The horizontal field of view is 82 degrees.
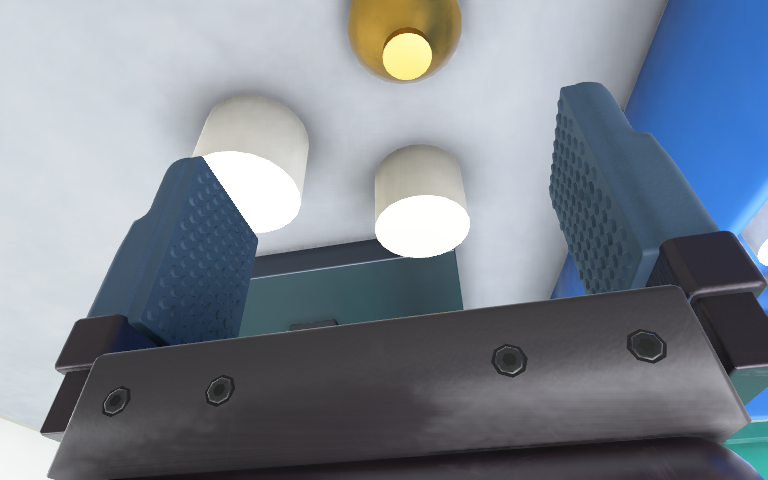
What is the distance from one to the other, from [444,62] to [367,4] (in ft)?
0.169

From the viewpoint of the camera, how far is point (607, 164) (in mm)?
89

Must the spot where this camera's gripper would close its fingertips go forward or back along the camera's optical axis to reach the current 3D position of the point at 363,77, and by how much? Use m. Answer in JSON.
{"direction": "forward", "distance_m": 0.138}

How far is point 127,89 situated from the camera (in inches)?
10.70

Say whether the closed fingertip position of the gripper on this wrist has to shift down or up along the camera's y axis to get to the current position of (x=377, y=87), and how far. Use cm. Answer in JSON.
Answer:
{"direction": "up", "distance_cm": 7.5}

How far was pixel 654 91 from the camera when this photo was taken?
249mm

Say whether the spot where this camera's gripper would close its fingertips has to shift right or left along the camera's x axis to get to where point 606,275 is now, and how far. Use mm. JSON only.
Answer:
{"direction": "right", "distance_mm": 46}

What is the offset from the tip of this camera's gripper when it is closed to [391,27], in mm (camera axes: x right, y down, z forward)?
(3, -83, 83)

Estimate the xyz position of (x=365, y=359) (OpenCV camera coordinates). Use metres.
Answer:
(-0.003, 0.018, 0.066)

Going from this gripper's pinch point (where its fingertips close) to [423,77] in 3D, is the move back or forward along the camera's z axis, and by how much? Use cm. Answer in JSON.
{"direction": "forward", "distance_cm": 11.7}

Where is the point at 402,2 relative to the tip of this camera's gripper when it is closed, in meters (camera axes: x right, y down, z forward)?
(0.008, -0.094, 0.081)

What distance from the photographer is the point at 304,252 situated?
39.1 centimetres

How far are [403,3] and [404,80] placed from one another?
41mm

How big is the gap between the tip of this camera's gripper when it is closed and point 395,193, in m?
0.156

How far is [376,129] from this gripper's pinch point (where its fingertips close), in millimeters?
176

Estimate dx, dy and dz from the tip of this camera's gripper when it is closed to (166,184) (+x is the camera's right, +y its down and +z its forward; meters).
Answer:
(-0.057, 0.004, -0.014)

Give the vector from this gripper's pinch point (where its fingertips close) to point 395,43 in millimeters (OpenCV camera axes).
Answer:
(5, -75, 82)

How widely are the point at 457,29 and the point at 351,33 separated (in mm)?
55

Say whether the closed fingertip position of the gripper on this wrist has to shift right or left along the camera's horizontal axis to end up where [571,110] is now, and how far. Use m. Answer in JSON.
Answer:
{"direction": "right", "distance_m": 0.043}

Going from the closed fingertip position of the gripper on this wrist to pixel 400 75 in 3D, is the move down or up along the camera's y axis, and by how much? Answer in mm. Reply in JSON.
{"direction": "up", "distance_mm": 64}
